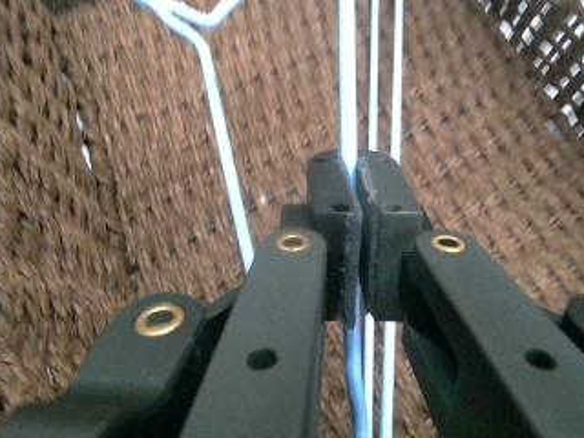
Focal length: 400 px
Give the 3D distance separating pixel <389, 261> and pixel <274, 318>.

About 3.5 cm.

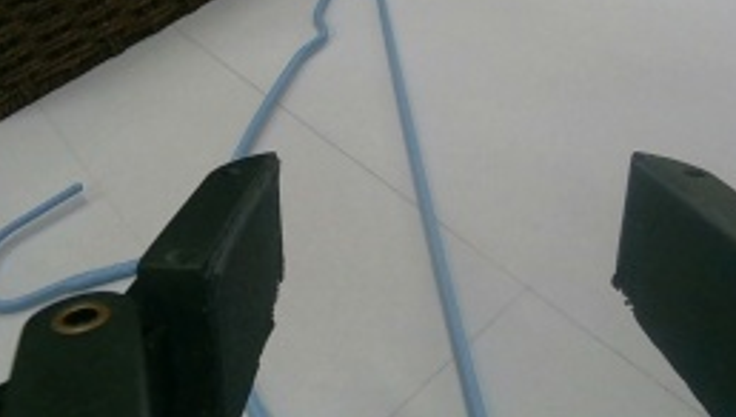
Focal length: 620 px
Give the 3D distance separating pixel <338, 315> and pixel <346, 338>.

About 1.0 cm.

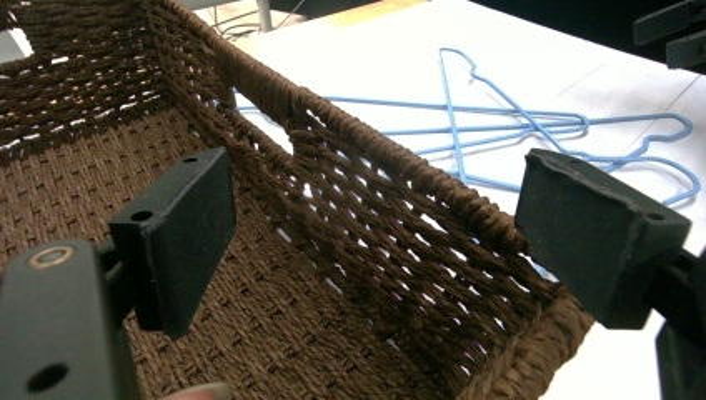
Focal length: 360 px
Give the 3D distance separating pixel <580, 209> and pixel <460, 149>.

About 26.3 cm.

